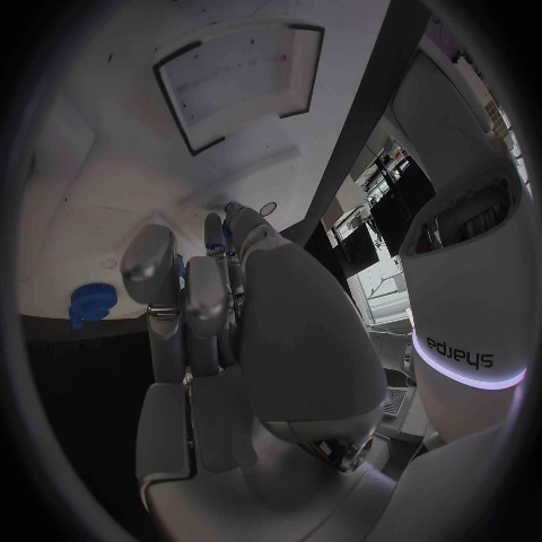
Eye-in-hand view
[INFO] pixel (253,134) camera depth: 0.088 m
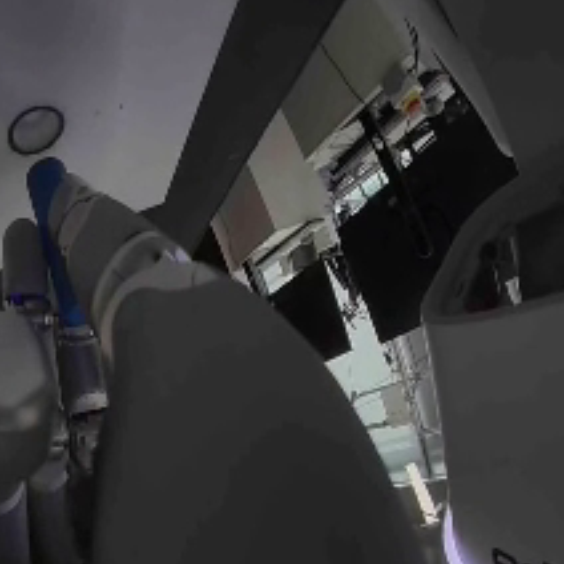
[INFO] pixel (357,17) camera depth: 0.949 m
